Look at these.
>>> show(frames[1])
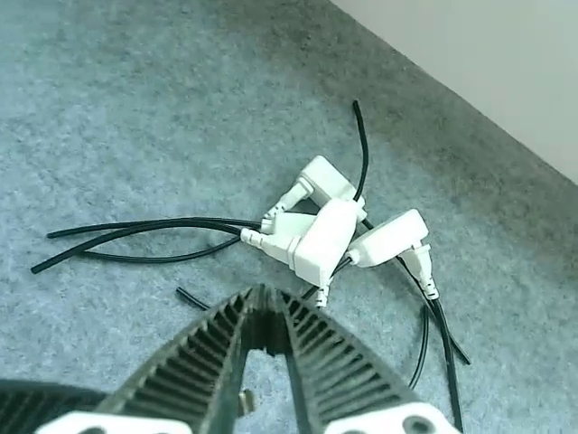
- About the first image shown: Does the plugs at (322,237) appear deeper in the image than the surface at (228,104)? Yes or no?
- no
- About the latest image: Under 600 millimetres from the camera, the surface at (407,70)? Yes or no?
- yes
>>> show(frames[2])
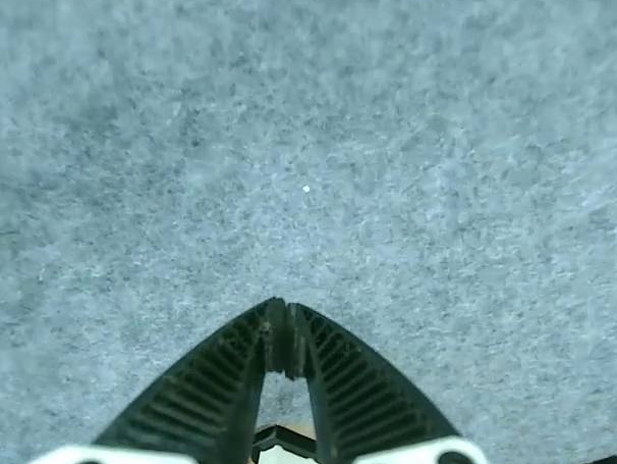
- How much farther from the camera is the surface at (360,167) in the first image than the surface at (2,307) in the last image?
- 144 millimetres
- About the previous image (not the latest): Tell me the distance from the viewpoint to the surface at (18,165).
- 248 millimetres
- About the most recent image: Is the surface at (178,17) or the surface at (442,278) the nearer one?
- the surface at (178,17)
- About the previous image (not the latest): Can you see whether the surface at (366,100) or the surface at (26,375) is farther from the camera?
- the surface at (366,100)
